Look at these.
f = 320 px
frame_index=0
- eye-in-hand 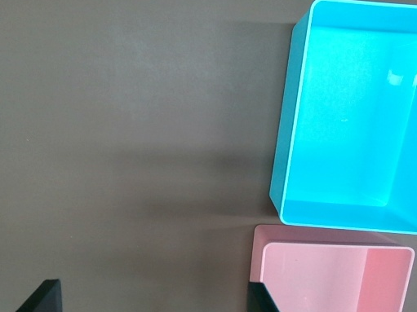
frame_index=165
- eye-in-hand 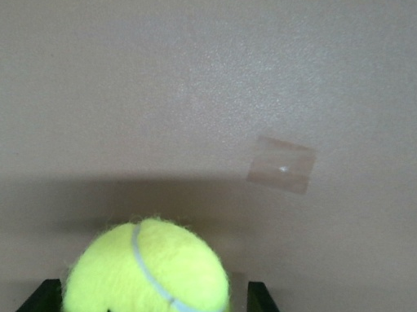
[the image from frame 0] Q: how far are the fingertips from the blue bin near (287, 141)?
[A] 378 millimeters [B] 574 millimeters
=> A
